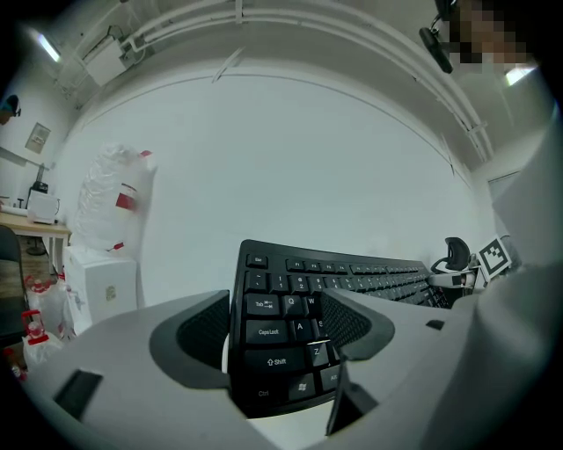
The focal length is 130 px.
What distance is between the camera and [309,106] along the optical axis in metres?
0.635

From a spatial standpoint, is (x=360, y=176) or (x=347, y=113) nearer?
(x=360, y=176)

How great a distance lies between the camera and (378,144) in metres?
0.651

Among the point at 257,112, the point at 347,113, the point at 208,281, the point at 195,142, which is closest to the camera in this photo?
the point at 208,281

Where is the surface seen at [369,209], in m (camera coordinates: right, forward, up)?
(0.445, 0.588, 0.074)

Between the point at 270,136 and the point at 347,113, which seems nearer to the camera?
the point at 270,136

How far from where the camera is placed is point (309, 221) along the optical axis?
55.3 cm

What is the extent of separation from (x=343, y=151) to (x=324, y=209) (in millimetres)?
355

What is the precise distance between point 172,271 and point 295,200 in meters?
0.625

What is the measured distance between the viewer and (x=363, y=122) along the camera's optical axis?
664 mm

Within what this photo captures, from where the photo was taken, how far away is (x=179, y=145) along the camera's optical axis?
21.42 inches

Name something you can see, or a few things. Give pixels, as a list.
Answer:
- keyboard [287,330]

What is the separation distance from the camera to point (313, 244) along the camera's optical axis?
1.781 ft

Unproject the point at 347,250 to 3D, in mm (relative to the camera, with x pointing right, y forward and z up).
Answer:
(302, 554, -116)

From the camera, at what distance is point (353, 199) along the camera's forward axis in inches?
23.01

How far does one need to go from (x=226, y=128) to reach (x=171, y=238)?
1.978 feet

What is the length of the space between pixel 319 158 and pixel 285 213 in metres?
0.326

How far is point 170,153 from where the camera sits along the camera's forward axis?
0.535 m
